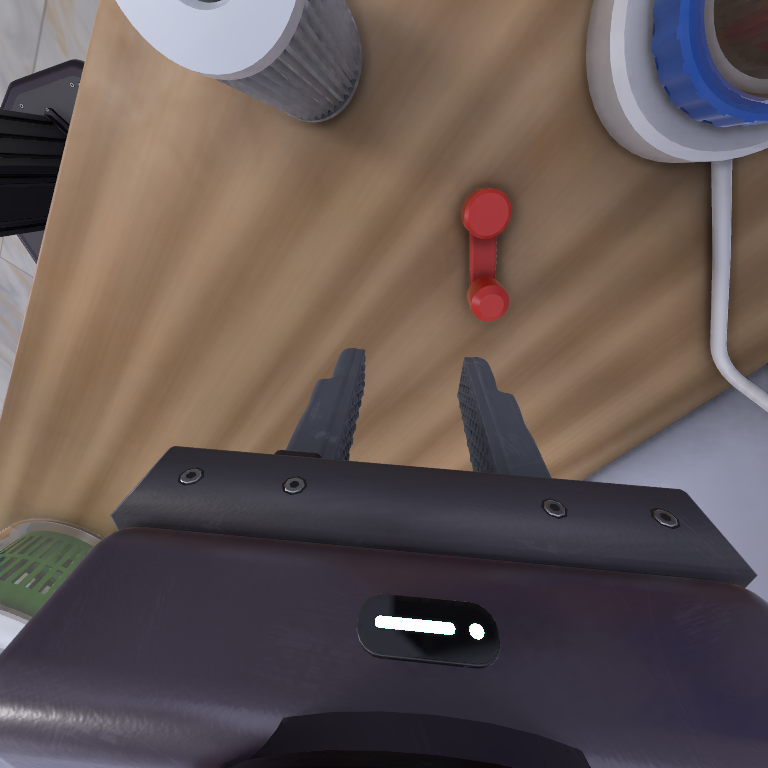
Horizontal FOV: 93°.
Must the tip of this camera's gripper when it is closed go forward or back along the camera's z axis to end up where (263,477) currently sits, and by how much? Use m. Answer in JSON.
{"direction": "back", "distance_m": 0.091}

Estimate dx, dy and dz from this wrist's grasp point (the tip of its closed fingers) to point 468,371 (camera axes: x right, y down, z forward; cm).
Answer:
(2.1, 0.0, -1.8)

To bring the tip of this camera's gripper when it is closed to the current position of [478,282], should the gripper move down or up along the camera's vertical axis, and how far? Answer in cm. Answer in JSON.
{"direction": "up", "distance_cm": 5.7}

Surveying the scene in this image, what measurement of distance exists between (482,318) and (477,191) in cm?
7.1

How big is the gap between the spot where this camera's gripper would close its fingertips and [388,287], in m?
0.10

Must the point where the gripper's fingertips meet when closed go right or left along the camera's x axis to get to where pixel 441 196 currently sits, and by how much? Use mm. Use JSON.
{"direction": "right", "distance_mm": 22}

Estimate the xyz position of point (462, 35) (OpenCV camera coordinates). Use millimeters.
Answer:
(39, -175, 181)

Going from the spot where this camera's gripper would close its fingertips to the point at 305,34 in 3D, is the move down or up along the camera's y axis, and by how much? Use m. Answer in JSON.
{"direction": "up", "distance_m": 0.108}

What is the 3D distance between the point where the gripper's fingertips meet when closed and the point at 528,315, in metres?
0.13

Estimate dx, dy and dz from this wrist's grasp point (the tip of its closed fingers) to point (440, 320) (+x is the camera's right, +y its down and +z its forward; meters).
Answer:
(0.027, -0.040, 0.094)

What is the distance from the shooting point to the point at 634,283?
0.769ft

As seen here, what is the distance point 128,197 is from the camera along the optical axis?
231mm

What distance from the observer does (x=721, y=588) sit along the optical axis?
0.06 metres

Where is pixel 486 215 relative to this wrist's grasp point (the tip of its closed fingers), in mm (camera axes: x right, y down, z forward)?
(45, -90, 40)

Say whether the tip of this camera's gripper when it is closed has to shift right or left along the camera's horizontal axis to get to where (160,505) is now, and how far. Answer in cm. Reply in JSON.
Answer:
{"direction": "left", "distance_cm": 5.3}

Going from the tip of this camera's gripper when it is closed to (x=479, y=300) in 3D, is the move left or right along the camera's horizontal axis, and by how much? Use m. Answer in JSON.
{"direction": "right", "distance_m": 0.043}

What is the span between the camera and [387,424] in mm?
307

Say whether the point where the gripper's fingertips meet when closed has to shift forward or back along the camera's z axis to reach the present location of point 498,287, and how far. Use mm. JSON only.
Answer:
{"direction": "forward", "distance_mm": 45}

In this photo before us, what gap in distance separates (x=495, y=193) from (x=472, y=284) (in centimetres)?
5.1

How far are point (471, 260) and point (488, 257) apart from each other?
0.01 meters
